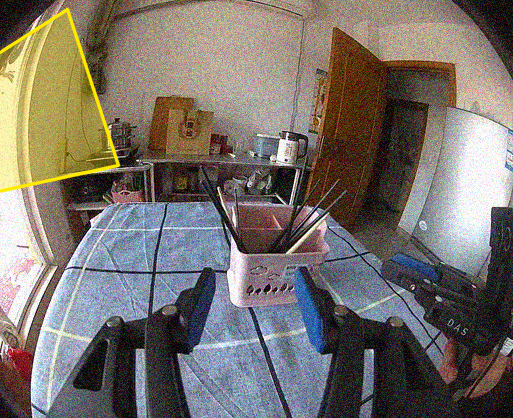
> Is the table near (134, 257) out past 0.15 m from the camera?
yes
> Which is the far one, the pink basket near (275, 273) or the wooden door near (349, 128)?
the wooden door
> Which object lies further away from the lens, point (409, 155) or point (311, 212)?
point (409, 155)
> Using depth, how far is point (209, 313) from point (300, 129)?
about 1.799 m
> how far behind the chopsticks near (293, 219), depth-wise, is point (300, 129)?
about 1.375 m
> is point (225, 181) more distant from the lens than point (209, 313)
yes
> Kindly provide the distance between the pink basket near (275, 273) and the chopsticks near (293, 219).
about 0.089 m
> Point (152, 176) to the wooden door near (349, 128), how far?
about 1.510 m
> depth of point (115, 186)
about 1.068 m
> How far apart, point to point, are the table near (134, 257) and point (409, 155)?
about 4.389 m
